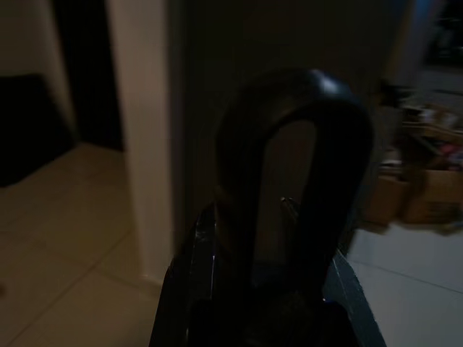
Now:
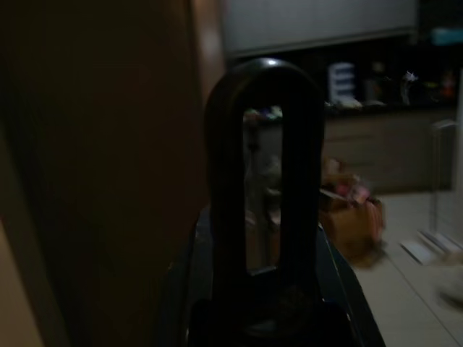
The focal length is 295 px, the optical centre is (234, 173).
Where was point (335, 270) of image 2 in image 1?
on the gripper
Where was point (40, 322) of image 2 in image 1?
[175, 178]
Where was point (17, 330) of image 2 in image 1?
[159, 178]
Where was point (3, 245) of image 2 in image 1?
[167, 105]
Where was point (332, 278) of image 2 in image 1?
on the gripper
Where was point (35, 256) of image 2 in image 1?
[182, 123]
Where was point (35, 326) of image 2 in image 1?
[172, 180]
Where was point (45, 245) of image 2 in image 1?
[192, 116]
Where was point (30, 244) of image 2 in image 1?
[181, 111]
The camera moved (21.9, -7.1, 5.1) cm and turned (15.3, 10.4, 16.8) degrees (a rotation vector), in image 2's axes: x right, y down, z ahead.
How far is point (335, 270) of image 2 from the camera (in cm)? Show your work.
Same point in image 1: it moves with the camera, so can't triangulate
Depth by eye ~ 7.5 cm
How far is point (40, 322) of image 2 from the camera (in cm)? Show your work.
Same point in image 1: (175, 178)
Lens distortion: small
Without the rotation = (175, 178) rotated by (-15.3, -10.4, -16.8) degrees = (129, 288)
Disparity in x = 129 - 40 = 89 px
Pixels from centre = 129 - 234 = -105 px
Depth = (focal length * move right - pixels from centre * move ahead) / disparity = (295 * 21.9 - (-105) * 5.1) / 89 = (6460.5 - (-535.5)) / 89 = 6996 / 89 = 78.6 cm
